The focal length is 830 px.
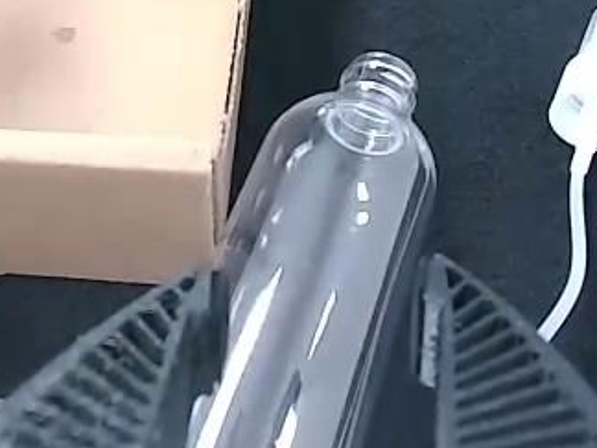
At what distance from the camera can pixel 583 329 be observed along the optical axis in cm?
20.1

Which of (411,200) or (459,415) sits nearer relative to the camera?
(459,415)

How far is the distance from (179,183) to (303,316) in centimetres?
3.6

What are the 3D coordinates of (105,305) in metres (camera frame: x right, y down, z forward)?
(-0.045, 0.019, 0.197)

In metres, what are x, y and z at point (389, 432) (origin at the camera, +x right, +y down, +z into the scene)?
(0.020, 0.045, 0.186)

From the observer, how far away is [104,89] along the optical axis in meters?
0.23

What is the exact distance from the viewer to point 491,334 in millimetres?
118

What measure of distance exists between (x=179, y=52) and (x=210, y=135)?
0.03 metres

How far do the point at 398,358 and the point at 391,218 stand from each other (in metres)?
0.04

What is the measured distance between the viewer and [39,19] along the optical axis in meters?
0.24

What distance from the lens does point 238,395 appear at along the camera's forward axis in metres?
0.15

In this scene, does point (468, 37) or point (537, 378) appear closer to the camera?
point (537, 378)

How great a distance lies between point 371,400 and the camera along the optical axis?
16.5 cm

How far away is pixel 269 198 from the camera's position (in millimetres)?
177

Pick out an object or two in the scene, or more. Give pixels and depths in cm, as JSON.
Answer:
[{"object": "box floor", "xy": [43, 15], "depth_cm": 23.9}]

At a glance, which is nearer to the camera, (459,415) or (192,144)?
(459,415)

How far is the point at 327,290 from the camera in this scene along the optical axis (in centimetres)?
16.6

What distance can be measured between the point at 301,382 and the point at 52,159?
0.198 feet
